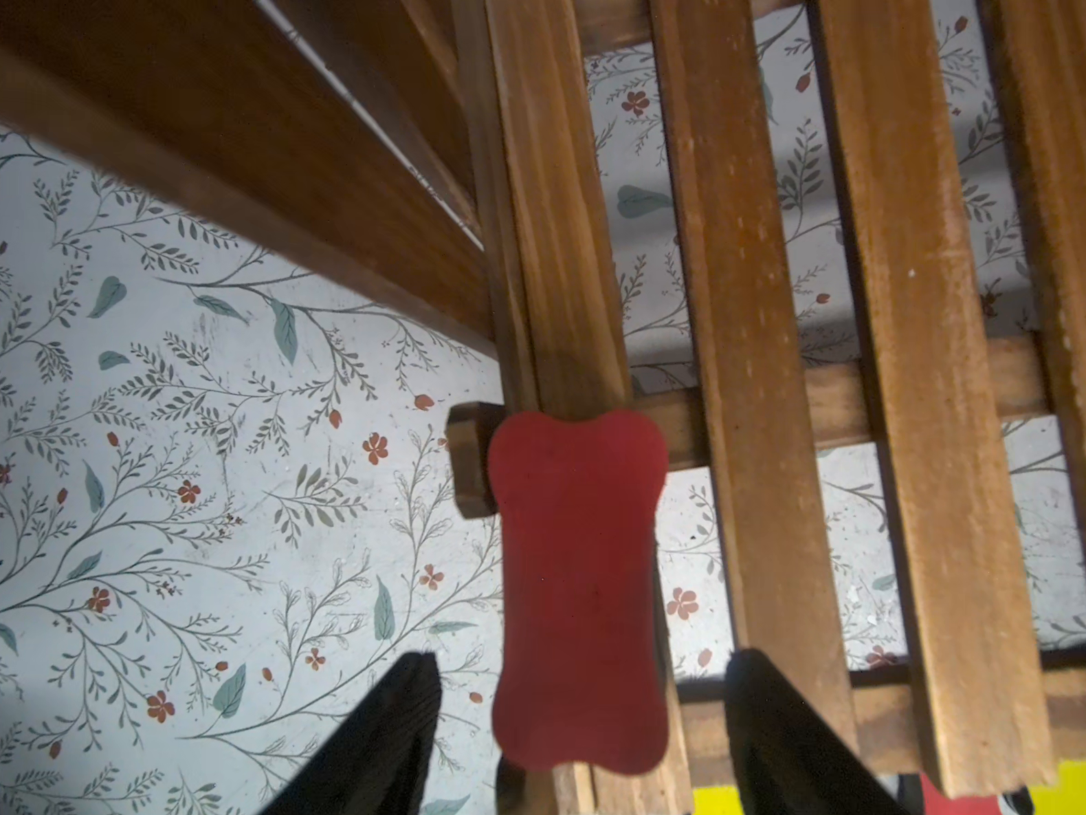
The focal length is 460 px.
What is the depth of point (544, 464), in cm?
9.6
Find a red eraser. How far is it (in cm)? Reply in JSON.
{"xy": [577, 479], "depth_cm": 9.5}
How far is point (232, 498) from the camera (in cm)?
28.7
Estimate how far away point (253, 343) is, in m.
0.289
